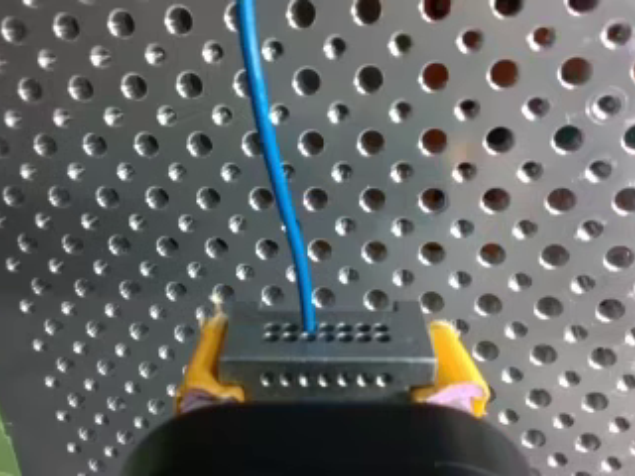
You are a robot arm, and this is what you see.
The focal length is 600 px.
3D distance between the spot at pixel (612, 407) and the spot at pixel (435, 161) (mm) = 117
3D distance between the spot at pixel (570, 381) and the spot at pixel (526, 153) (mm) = 92
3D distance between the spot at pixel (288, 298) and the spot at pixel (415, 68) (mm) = 97
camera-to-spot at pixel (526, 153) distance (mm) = 190
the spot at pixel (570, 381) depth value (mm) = 224
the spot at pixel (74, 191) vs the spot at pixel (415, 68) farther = spot at pixel (74, 191)
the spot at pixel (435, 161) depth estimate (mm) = 196
